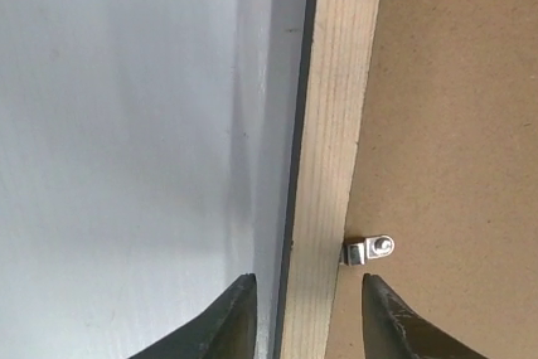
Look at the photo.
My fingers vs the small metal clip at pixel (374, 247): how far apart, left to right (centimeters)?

right 2.1

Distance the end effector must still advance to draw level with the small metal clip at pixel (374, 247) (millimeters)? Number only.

17

